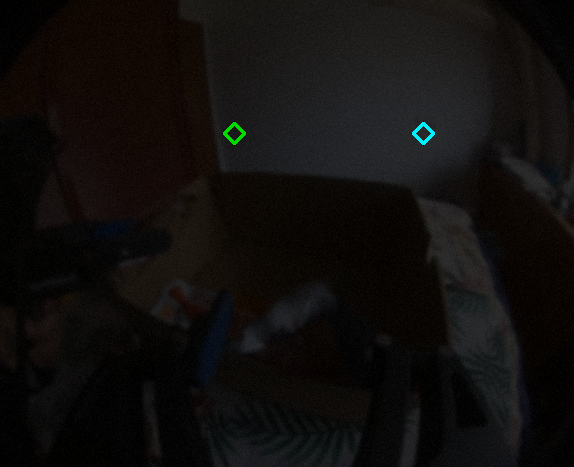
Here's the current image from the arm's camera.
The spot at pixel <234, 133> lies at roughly 197.4 cm from the camera.
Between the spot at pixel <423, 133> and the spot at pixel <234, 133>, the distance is 172.6 cm.
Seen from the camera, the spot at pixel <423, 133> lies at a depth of 136.1 cm.
